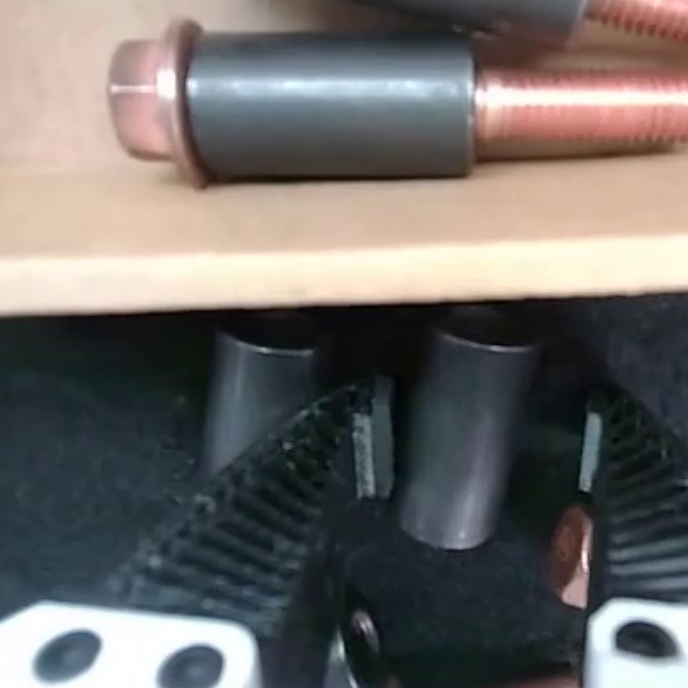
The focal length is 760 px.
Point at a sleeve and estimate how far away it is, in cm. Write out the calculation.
Pixel: (463, 394)
Edge pixels: (429, 545), (494, 309)
Apparent size = sqrt((494 - 429)**2 + (545 - 309)**2) = 245 px
Real size ~ 4.0 cm
Distance = focal length * real size / apparent size = 760 * 4.0 / 245 = 12.4 cm
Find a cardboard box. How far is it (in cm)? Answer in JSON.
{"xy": [398, 234], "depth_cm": 8.2}
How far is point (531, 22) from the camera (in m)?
0.095
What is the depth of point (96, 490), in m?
0.142
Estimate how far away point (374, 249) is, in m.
0.078
